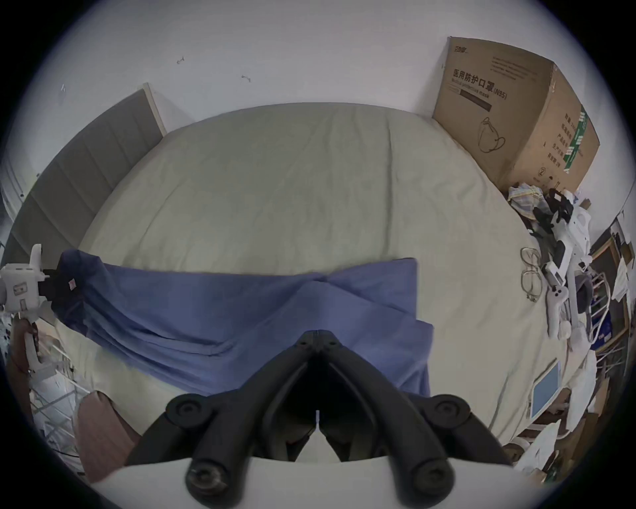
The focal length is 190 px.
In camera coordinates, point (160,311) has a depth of 0.210 meters.
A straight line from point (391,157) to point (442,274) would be 0.311 meters long.
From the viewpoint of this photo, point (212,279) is 0.238 meters away.
